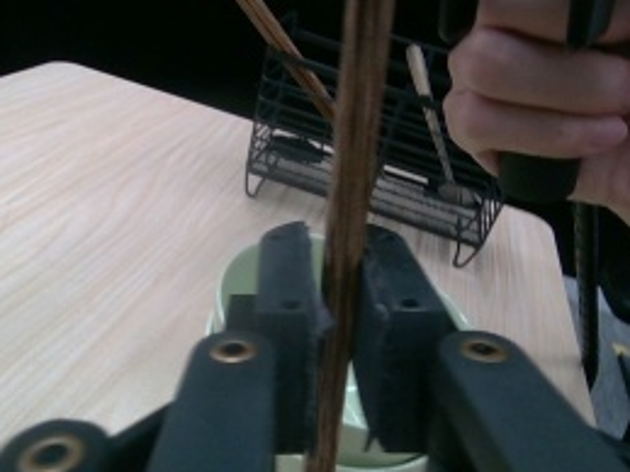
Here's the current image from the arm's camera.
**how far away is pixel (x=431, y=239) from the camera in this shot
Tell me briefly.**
The camera is separated from pixel (x=431, y=239) by 47.8 centimeters.

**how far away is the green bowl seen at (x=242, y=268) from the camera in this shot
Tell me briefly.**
The camera is separated from the green bowl seen at (x=242, y=268) by 24.1 centimeters.

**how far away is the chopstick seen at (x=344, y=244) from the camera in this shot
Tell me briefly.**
The camera is separated from the chopstick seen at (x=344, y=244) by 9.2 centimeters.

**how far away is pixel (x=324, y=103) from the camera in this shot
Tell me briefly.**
The camera is separated from pixel (x=324, y=103) by 41.8 centimeters.

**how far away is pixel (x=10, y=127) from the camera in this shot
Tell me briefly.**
The camera is separated from pixel (x=10, y=127) by 45.7 centimeters.

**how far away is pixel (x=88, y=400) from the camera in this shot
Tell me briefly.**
The camera is separated from pixel (x=88, y=400) by 25.6 centimeters.

